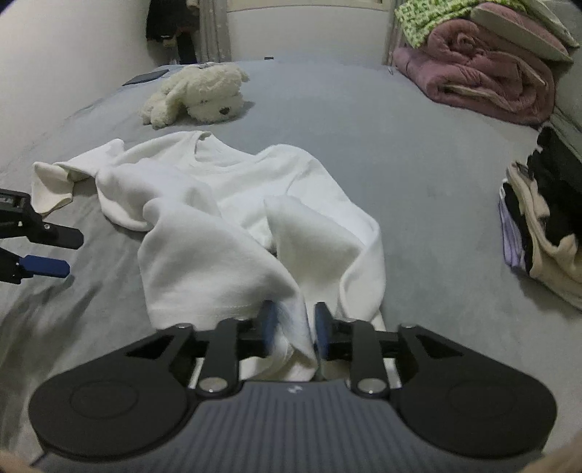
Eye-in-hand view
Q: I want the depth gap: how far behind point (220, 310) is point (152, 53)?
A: 164.2 centimetres
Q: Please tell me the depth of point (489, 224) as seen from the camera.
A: 25.4 centimetres
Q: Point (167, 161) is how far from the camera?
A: 34.1 centimetres
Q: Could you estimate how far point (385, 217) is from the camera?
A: 26.1 centimetres
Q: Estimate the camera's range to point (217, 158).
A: 34.6 centimetres
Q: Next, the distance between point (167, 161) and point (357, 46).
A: 218.2 centimetres
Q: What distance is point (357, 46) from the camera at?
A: 175.9 centimetres
